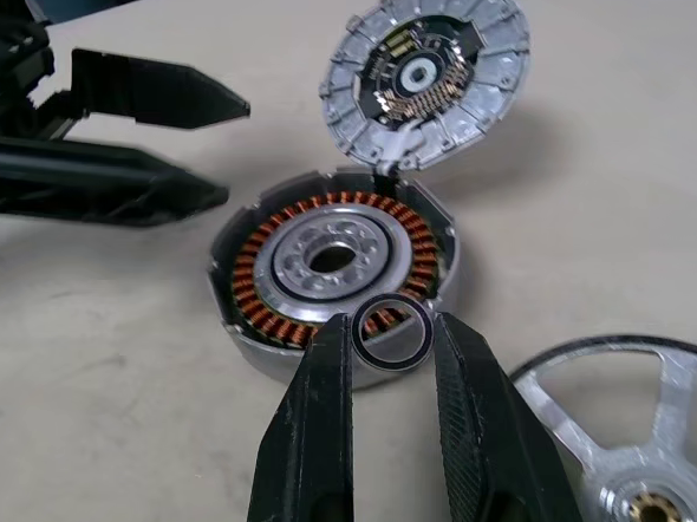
Give me the range from the camera to the rotor located at (642,449). In cm, please.
Answer:
11.5
Give me the range from the camera to the spot at pixel (105,371). In cm, please.
Answer:
18.7
Give me the range from the camera to the spot at pixel (311,390). In cm, please.
Answer:
7.4
Give me the range from the camera to the spot at pixel (70,370). In cm, please.
Answer:
19.0
Give me the range from the camera to the spot at pixel (310,326). In cm, please.
Answer:
15.0
Give me the range from the camera to the spot at pixel (471,18). In cm, please.
Answer:
18.4
